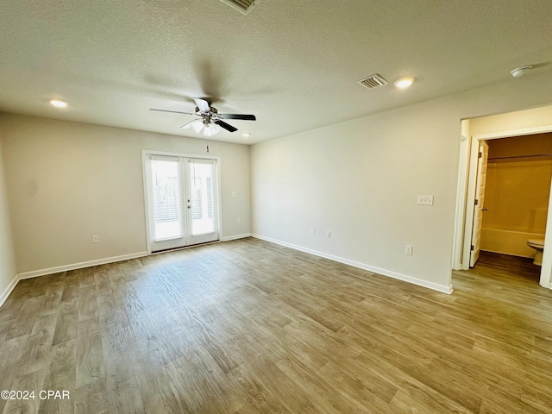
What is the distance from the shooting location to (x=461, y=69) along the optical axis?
207cm

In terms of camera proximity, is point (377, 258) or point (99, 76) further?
point (377, 258)

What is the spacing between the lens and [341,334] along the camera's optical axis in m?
2.08

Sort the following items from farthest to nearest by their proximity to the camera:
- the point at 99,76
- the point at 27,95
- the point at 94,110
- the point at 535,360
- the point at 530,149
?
1. the point at 530,149
2. the point at 94,110
3. the point at 27,95
4. the point at 99,76
5. the point at 535,360

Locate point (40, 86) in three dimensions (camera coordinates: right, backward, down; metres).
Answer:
(-2.57, -2.35, -1.31)

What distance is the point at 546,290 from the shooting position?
2.86m

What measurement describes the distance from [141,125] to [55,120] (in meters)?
1.22

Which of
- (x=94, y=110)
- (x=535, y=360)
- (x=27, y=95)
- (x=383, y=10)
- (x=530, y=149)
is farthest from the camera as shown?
(x=530, y=149)

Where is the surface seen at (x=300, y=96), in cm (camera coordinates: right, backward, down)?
(31, -270, -138)

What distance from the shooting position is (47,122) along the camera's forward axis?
3449mm

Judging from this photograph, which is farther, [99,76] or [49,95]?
[49,95]

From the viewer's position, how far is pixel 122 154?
4.12m

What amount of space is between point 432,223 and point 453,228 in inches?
8.8

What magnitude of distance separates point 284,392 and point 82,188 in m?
4.44

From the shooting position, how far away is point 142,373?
65.4 inches

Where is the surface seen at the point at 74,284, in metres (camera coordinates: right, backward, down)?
(-2.97, -3.19, 1.14)

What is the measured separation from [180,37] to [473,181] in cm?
434

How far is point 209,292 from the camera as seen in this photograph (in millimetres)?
2928

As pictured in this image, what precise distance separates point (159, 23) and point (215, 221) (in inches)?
174

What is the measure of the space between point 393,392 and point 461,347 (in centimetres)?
91

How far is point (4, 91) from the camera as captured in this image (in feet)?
8.08

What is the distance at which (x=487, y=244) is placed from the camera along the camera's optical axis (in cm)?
461
